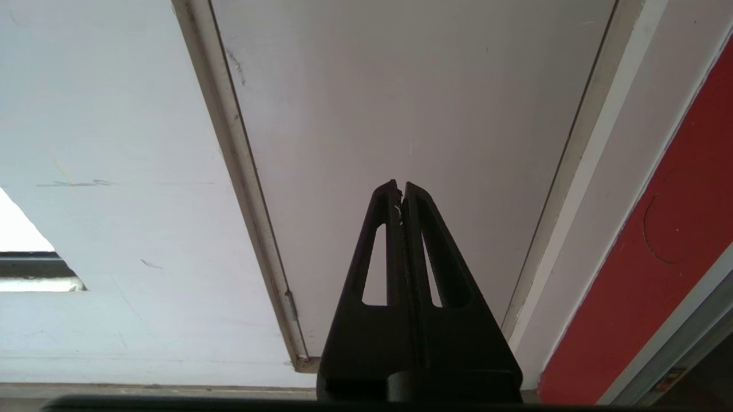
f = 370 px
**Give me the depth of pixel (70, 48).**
18.6 inches.

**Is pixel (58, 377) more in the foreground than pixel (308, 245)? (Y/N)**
N.

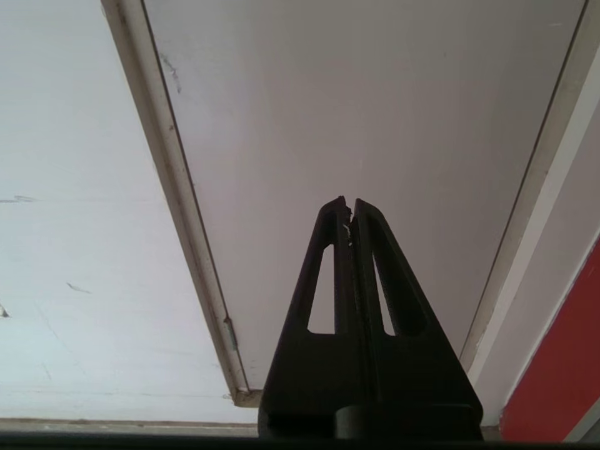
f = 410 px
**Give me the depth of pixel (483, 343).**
31.9 inches.

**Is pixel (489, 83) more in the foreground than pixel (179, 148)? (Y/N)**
Y.

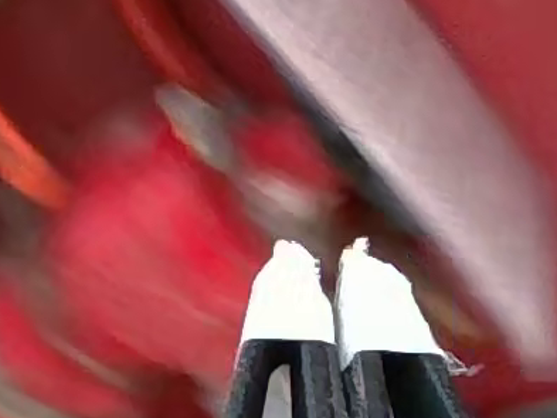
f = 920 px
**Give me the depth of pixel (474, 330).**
16.9 inches.

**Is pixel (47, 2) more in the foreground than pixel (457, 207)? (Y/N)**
N.

